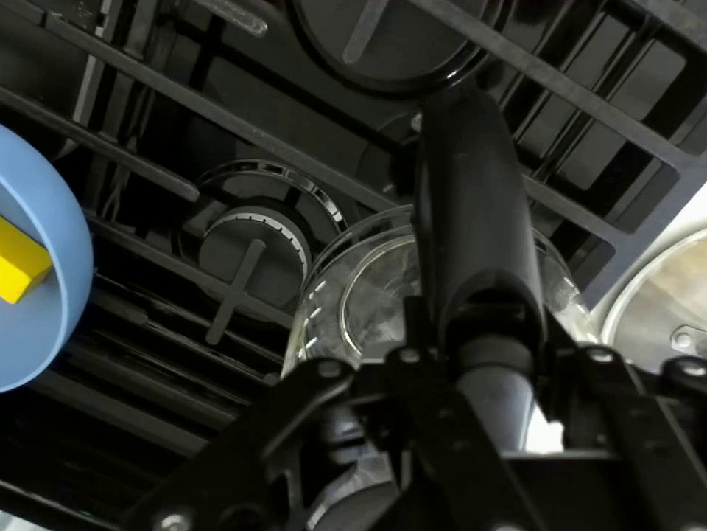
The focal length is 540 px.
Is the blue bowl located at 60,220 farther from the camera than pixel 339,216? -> No.
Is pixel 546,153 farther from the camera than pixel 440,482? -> Yes.
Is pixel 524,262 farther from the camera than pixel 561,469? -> Yes.
